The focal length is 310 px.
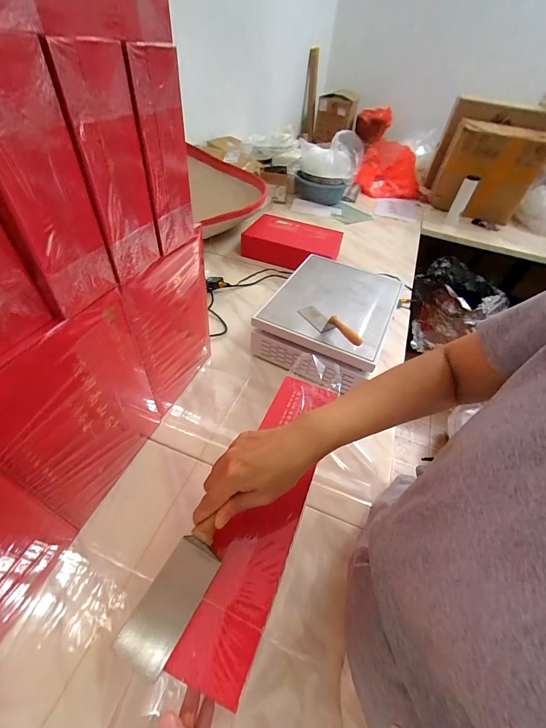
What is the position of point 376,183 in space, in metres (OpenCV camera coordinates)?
(0.644, -1.126, 1.921)

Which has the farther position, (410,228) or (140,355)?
(410,228)

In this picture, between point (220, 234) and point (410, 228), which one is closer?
point (220, 234)

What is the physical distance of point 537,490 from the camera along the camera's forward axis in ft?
0.669

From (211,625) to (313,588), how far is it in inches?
12.01

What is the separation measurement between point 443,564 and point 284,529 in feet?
0.518

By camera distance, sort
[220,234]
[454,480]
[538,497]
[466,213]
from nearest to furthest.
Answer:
[538,497] < [454,480] < [220,234] < [466,213]

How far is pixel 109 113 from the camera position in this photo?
345 mm

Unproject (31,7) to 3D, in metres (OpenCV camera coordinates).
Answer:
(-0.197, -0.291, 0.251)

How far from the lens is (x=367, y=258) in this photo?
134.3 cm

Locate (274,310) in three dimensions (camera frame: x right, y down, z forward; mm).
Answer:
(3, -134, 770)

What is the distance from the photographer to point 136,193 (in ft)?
1.333

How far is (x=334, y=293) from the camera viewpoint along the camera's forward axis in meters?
0.870

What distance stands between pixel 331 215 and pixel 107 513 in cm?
157.2

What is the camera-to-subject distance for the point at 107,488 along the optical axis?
568mm

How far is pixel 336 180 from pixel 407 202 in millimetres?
523

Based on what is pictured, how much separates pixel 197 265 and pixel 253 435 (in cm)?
43.0

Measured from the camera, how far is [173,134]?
1.389ft

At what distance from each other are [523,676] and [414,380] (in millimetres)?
233

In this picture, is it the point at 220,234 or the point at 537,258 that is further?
the point at 537,258

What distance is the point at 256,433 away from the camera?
1.105ft

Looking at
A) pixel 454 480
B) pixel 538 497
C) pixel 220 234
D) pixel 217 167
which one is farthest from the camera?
pixel 217 167

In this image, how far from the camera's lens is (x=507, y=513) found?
0.217m
